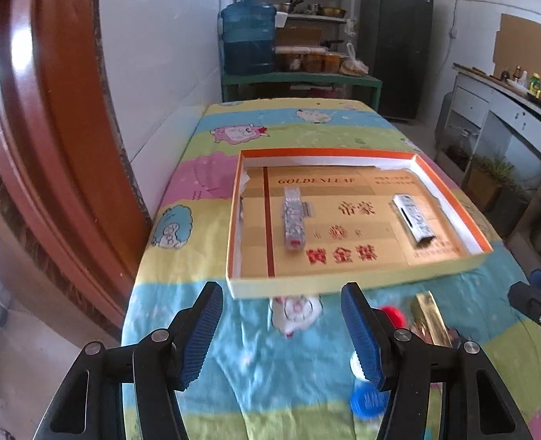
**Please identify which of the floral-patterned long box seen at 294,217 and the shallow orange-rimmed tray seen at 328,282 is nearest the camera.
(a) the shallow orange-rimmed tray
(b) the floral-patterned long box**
(a) the shallow orange-rimmed tray

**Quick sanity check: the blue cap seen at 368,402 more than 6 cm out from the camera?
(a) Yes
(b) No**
(a) Yes

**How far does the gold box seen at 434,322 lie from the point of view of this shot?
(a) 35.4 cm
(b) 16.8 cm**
(b) 16.8 cm

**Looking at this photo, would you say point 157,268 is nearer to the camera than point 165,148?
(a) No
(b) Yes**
(b) Yes

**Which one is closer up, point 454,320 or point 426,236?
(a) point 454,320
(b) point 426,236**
(a) point 454,320

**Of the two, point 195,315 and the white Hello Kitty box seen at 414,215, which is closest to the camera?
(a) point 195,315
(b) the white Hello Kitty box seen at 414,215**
(a) point 195,315

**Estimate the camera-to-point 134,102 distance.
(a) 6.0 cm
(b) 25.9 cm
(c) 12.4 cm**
(b) 25.9 cm

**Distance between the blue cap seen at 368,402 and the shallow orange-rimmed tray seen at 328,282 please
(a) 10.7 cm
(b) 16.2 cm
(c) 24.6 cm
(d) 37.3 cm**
(a) 10.7 cm

